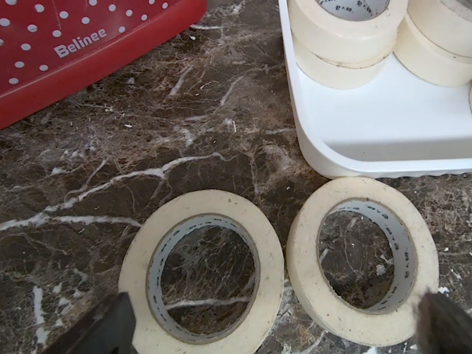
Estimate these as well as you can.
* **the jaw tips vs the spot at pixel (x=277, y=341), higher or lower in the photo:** higher
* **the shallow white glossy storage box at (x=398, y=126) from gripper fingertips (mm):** 272
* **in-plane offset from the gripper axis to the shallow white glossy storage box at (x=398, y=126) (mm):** 133 right and 47 down
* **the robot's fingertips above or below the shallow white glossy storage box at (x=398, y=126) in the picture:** below
